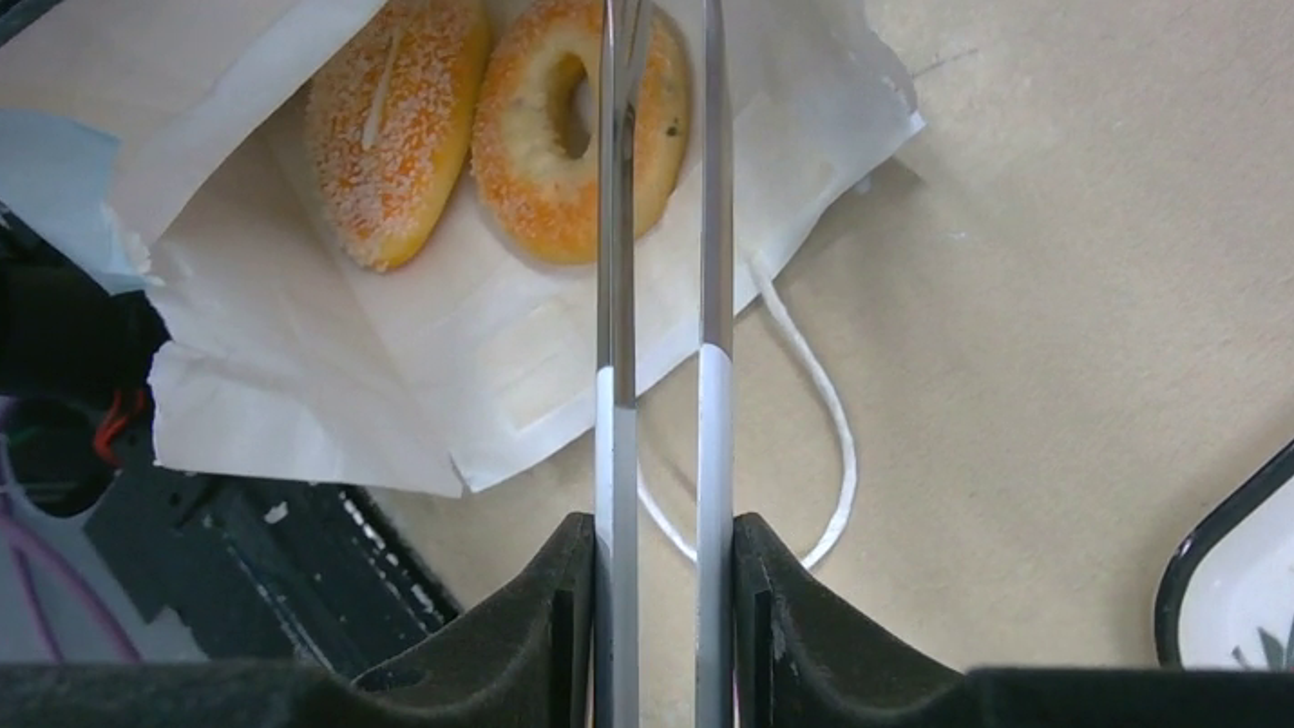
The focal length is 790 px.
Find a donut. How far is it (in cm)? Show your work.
Position in the image: (397, 86)
Opposite edges: (307, 110), (468, 144)
Span in the image = sqrt((468 - 307)**2 + (144 - 110)**2) = 165 px
Physical span ~ 6.1 cm
Depth = focal length * physical span / span in the image = 790 * 6.1 / 165 = 29.2 cm
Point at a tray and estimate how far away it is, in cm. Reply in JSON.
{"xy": [1291, 593], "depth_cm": 22.9}
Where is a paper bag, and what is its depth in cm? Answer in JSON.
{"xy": [428, 390], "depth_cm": 32.8}
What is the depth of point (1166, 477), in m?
0.24
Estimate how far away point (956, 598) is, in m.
0.26
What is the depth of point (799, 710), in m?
0.07
